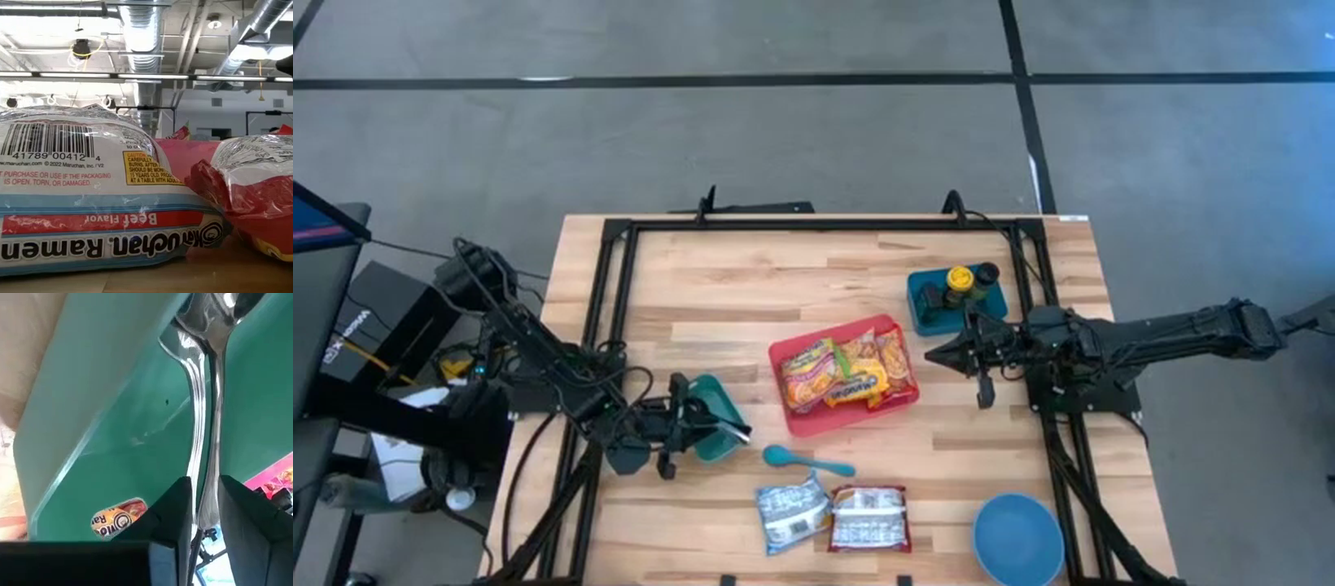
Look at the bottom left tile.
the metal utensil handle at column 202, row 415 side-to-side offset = Left by 0.003 m.
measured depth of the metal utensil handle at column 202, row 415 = 0.101 m.
